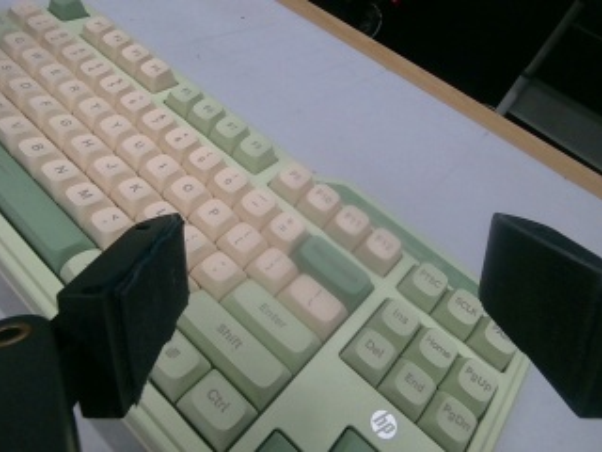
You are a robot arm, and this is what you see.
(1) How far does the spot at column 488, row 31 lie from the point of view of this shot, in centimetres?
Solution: About 148.1 centimetres.
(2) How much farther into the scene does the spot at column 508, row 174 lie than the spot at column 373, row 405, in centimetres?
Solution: About 19.1 centimetres.
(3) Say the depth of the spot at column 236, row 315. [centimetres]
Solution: About 16.3 centimetres.
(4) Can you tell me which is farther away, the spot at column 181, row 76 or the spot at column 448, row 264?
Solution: The spot at column 181, row 76.
